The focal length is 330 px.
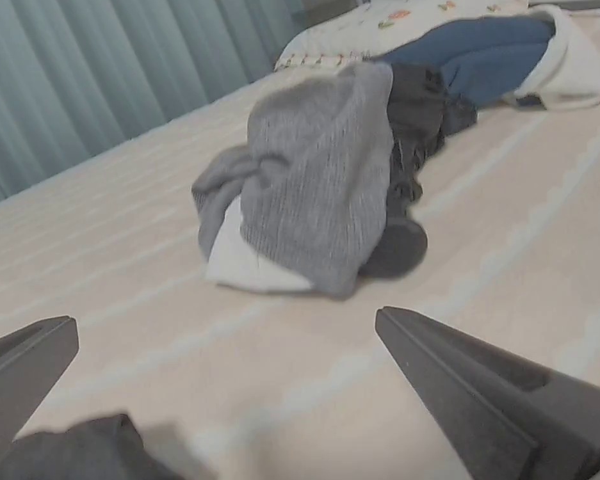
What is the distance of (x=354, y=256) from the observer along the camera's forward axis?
20.7cm

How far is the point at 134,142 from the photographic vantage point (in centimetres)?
89.2

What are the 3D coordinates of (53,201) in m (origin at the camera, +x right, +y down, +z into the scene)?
(-0.561, -0.062, 0.629)

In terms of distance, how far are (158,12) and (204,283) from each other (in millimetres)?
1265

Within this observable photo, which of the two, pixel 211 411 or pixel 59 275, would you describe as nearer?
pixel 211 411

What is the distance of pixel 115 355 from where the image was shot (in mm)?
228

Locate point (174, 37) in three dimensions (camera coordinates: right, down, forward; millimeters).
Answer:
(-482, -801, 1092)

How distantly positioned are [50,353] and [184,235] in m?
0.287

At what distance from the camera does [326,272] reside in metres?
0.208

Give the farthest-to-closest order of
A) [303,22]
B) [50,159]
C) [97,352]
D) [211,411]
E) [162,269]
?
[303,22], [50,159], [162,269], [97,352], [211,411]

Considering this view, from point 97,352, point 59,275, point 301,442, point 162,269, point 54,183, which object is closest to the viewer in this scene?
point 301,442

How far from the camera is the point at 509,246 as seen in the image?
8.63 inches

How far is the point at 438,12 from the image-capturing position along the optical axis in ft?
1.909

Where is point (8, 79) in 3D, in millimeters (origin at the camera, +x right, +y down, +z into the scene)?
(-1108, -568, 844)

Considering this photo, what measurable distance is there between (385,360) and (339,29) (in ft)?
2.751

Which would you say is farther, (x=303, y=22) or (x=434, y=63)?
(x=303, y=22)

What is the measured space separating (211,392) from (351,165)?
162 mm

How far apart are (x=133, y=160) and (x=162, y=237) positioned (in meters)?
0.453

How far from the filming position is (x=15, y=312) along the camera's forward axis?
0.984 ft

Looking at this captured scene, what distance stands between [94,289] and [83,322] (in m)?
0.050

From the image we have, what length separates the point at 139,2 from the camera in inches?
37.94

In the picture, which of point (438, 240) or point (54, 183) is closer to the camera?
point (438, 240)

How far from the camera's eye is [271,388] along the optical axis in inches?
7.50
